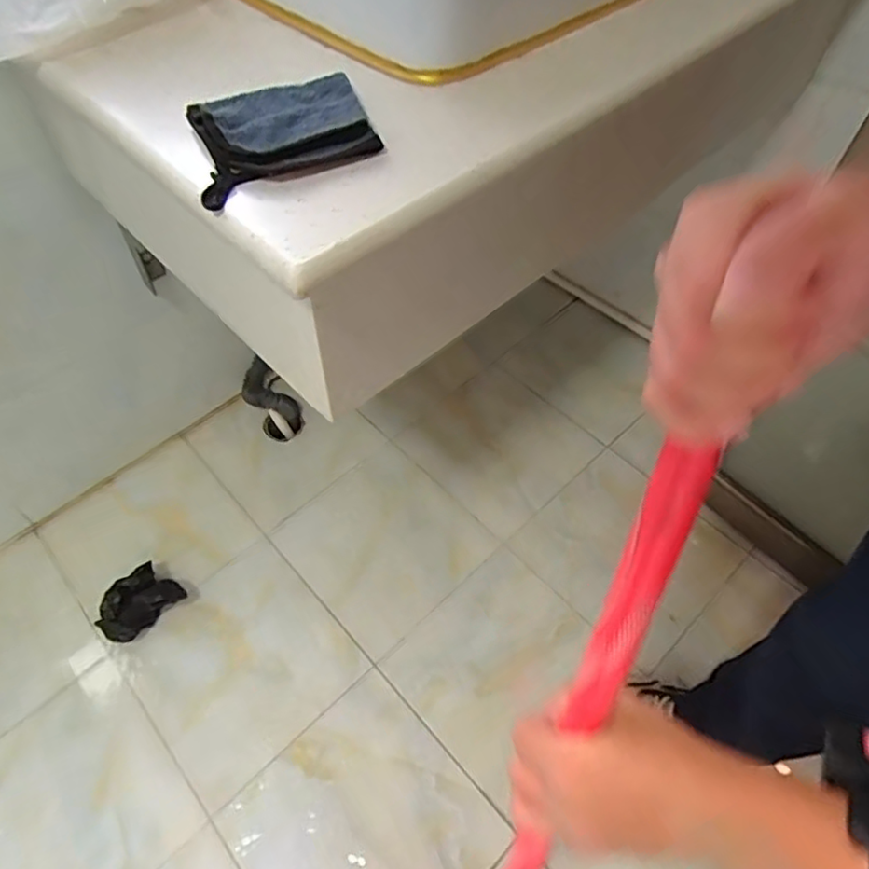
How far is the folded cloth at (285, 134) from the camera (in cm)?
45.3
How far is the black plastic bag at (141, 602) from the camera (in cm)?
100.2
